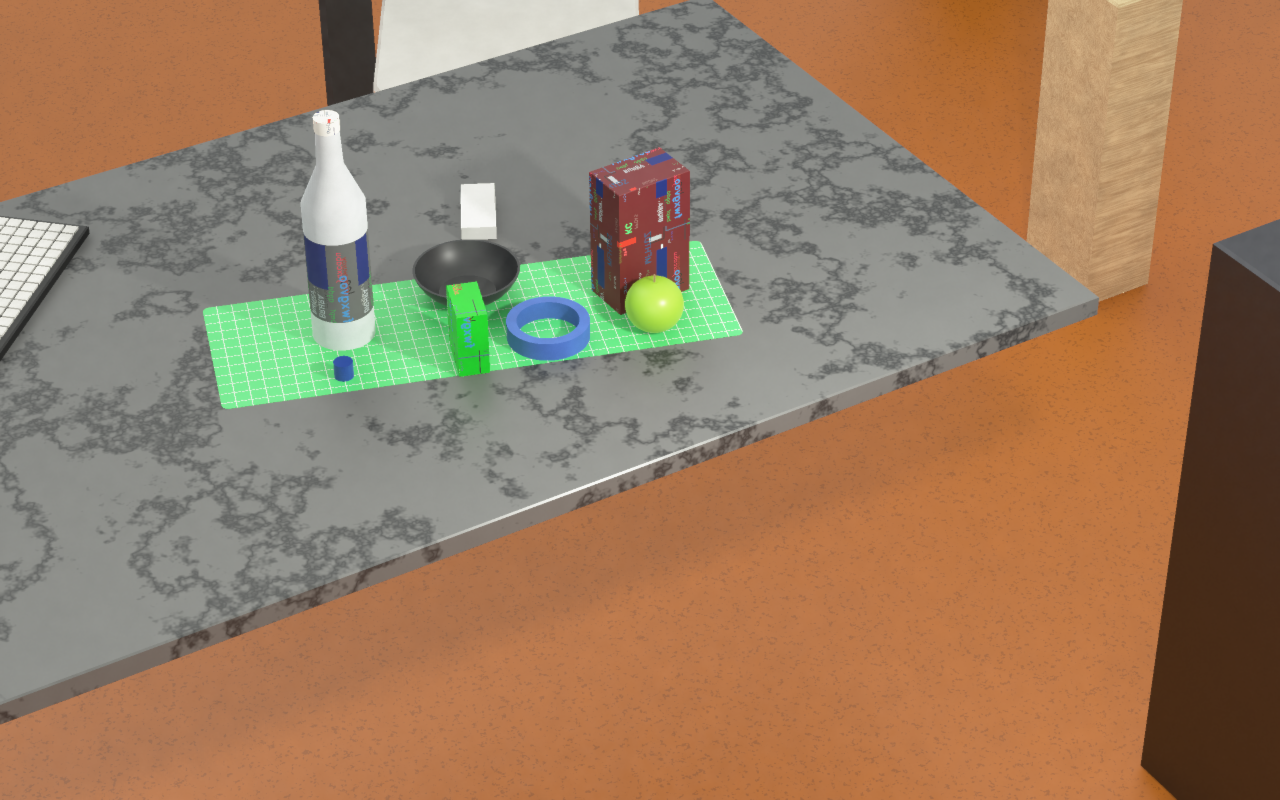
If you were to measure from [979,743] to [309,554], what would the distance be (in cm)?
128.8

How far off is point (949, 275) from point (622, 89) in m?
0.617

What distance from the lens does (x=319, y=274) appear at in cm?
326.2

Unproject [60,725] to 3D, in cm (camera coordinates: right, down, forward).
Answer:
(-83.1, 46.7, 397.9)

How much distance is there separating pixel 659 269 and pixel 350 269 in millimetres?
382

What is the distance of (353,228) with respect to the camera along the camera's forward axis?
3229 millimetres

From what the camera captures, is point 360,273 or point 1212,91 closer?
point 360,273

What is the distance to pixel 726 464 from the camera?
4.460 meters

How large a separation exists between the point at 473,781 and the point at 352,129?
3.027ft

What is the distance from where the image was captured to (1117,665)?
13.344 ft

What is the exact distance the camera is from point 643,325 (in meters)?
3.319

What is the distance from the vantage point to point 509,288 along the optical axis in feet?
11.066

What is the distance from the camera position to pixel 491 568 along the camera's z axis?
4255 millimetres

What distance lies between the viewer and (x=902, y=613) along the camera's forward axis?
4.164 m

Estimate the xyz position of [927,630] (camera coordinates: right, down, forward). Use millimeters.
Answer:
(428, 343, 4132)

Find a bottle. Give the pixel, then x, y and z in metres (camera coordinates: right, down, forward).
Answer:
(336, 245), at (-0.354, -0.180, 3.232)

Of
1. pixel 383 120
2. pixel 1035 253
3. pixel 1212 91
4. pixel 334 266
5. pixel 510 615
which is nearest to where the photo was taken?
pixel 334 266

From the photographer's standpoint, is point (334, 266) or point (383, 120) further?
point (383, 120)
